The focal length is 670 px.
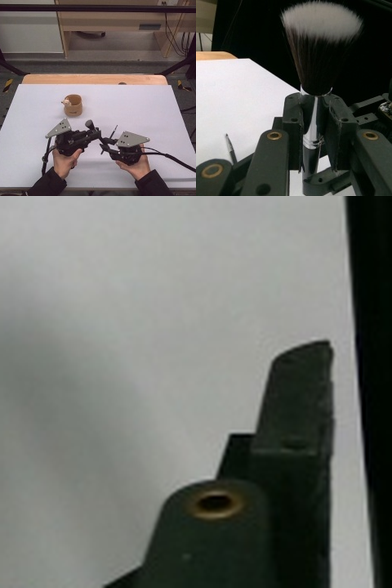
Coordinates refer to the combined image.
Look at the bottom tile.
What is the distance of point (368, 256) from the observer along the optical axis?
0.253 feet

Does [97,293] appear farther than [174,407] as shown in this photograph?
Yes

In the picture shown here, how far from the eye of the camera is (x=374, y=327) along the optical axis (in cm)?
7.9

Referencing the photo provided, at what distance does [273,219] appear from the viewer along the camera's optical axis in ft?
1.077

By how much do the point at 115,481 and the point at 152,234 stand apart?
14.2cm

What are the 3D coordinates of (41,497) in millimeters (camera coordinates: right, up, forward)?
(-47, -33, 231)

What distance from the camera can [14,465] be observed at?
0.242 m

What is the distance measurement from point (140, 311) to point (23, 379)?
54 mm

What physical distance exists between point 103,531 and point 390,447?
15.1 centimetres

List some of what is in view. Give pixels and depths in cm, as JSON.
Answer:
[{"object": "black handle", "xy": [390, 296], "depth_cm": 7.7}]

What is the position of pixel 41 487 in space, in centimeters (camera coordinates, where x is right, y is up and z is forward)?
(-4.8, -3.1, 23.3)

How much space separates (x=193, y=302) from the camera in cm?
28.9

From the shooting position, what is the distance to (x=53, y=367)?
27.2cm

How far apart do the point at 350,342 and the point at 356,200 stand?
191mm

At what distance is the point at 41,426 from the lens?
252 millimetres

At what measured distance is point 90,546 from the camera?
21.6 centimetres

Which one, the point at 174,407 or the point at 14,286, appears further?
the point at 14,286
